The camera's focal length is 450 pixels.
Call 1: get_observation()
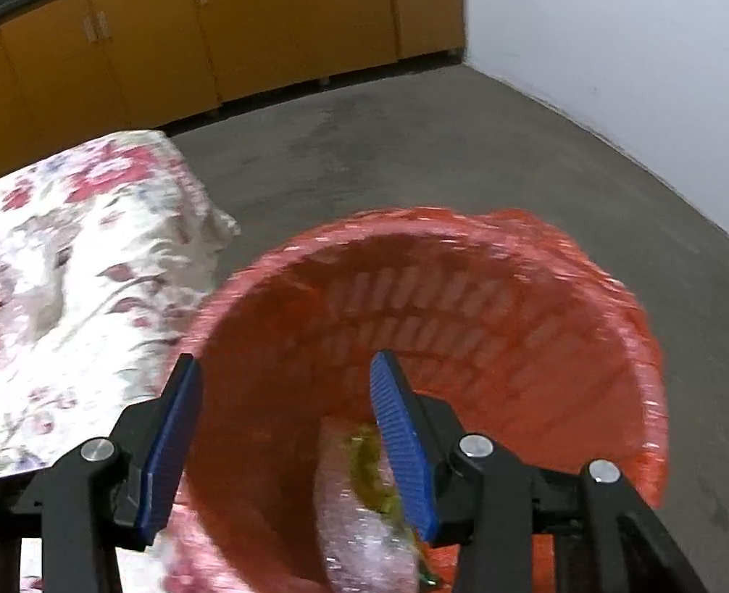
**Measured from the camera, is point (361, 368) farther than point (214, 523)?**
Yes

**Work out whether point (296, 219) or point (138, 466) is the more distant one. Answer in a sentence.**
Point (296, 219) is the more distant one.

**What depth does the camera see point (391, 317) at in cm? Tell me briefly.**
Around 35.7 cm.

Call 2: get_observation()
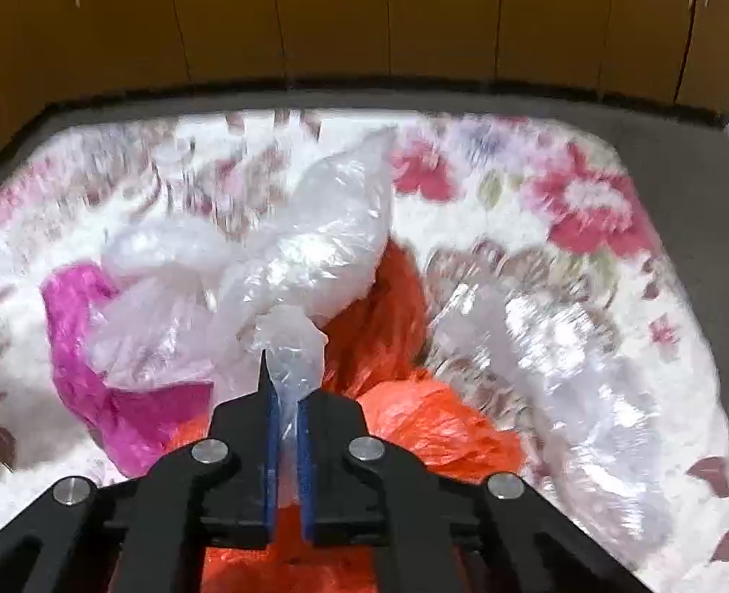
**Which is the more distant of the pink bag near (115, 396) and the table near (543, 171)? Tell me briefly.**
Farther: the table

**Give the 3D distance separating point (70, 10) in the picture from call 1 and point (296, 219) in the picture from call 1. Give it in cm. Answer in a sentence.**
I'd say 113.9 cm.

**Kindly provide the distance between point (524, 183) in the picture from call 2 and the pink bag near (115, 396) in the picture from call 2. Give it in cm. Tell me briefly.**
~27.5 cm

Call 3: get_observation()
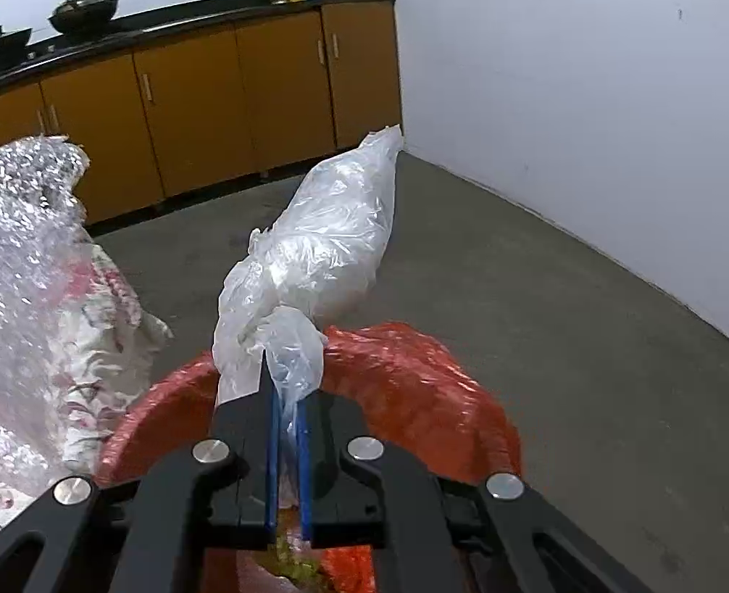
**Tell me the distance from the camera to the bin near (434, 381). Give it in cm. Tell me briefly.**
33.3 cm or so.

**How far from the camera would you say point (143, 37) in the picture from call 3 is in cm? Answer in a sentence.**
It's roughly 129.1 cm from the lens.

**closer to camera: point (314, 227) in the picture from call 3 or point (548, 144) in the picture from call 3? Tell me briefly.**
Should be point (314, 227) in the picture from call 3.

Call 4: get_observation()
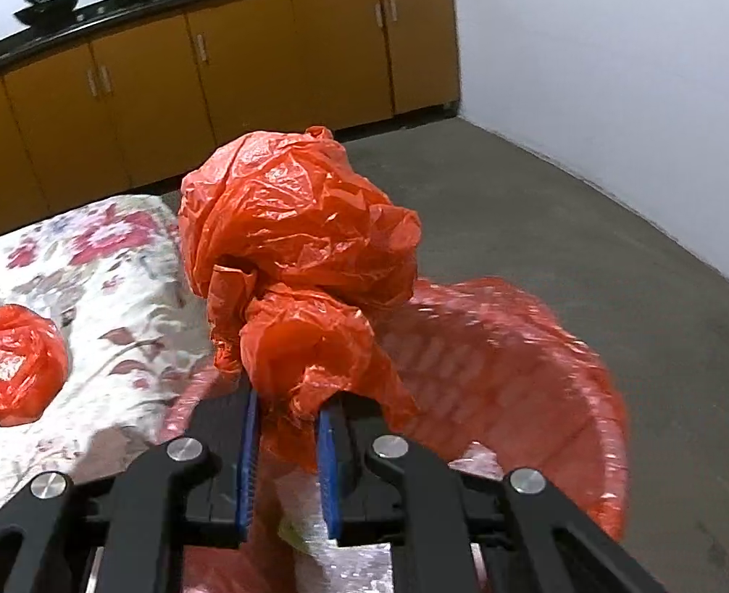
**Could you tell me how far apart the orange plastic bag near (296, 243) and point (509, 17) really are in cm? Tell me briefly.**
approx 180.6 cm

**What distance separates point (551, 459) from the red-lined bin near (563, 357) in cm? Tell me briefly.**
Just about 7.4 cm.

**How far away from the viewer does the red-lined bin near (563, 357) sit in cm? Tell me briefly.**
27.8 cm from the camera.

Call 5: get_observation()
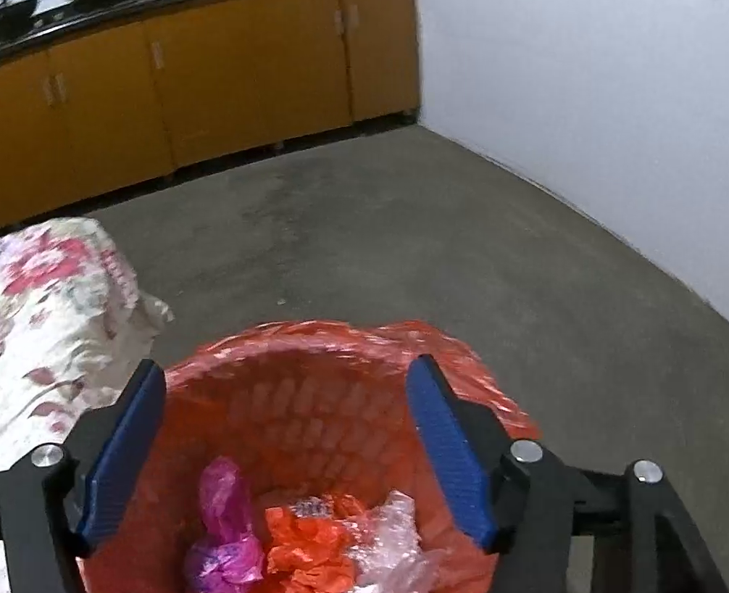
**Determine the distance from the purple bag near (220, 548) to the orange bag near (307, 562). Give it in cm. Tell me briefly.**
~7.2 cm

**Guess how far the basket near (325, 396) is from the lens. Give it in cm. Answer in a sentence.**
It's about 34.9 cm away.

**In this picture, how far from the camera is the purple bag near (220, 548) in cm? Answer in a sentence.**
The camera is 29.5 cm from the purple bag near (220, 548).

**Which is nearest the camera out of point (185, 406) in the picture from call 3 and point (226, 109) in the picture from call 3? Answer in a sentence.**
Point (185, 406) in the picture from call 3 is closest.

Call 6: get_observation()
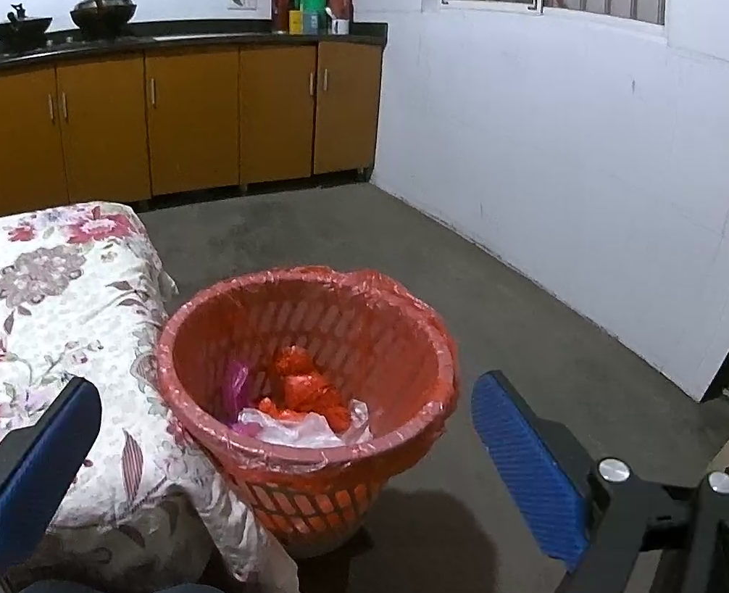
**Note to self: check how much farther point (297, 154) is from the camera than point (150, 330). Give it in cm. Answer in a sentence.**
Point (297, 154) is 165.3 cm farther back.

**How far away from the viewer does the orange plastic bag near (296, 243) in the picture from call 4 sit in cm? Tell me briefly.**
Approximately 10.7 cm.

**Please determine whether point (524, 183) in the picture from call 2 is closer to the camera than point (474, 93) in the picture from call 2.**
Yes

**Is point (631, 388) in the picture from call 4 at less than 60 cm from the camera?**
No

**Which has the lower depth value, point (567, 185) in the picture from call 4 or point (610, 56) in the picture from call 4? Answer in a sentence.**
Point (610, 56) in the picture from call 4 sits closer.

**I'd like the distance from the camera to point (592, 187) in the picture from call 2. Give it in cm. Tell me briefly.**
28.7 cm.

